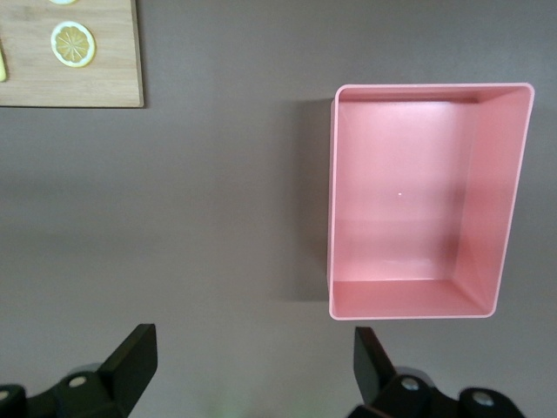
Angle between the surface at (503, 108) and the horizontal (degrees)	88°
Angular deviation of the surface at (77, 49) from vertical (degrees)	90°
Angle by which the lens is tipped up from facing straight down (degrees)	15°
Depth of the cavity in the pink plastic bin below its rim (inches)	3.8 in
